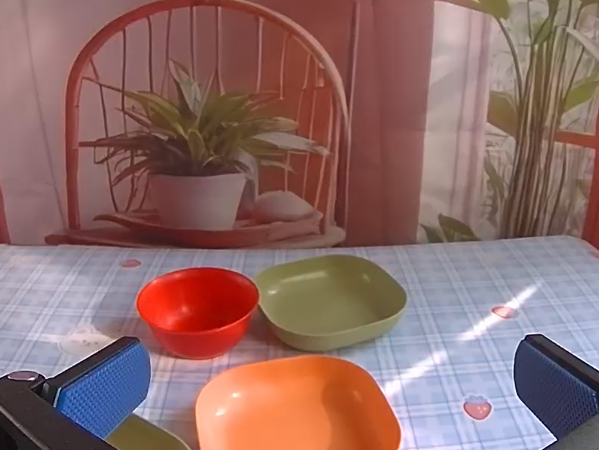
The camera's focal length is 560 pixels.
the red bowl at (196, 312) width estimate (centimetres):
11.1
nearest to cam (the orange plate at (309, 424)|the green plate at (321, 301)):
orange plate
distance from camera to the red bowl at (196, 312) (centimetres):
56.0
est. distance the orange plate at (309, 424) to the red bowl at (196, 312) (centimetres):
18.5
